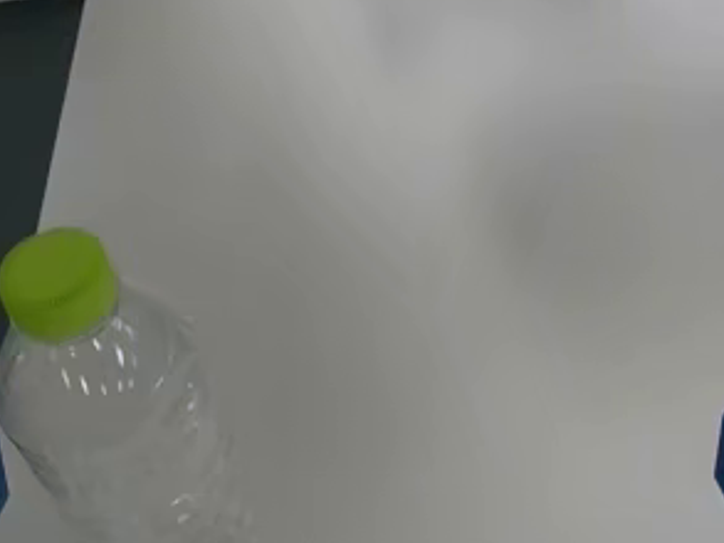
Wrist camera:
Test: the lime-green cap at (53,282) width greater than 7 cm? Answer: Nope
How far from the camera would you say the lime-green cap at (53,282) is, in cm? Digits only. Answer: 26.5
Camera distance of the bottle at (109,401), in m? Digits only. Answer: 0.278
